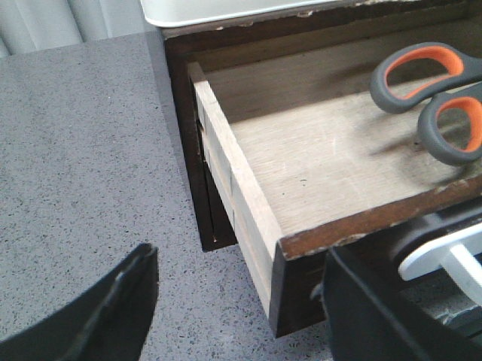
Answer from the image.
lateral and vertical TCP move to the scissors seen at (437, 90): right by 12.0 centimetres, then up by 3.5 centimetres
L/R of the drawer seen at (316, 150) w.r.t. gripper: right
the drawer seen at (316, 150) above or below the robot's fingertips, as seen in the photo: above
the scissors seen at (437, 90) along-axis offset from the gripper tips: 12.7 centimetres
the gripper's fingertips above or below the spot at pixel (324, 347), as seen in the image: above
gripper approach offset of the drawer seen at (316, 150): 15.3 centimetres
